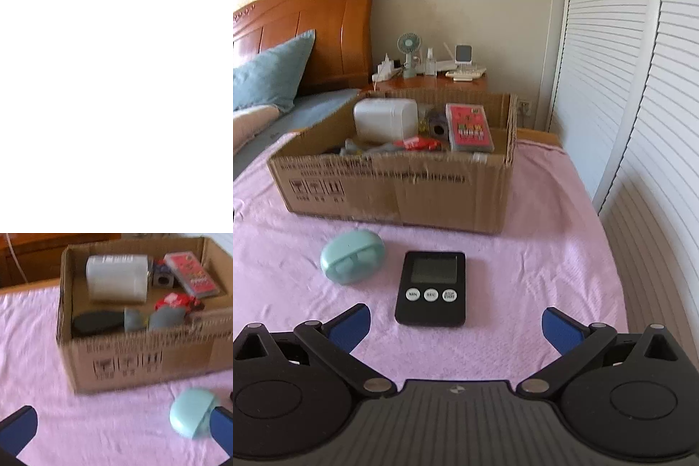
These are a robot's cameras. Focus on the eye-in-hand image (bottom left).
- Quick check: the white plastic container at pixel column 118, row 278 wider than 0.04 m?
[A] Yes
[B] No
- [A] Yes
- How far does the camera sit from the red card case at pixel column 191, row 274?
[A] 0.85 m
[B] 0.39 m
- [B] 0.39 m
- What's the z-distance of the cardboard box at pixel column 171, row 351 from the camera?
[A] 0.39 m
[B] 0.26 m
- [B] 0.26 m
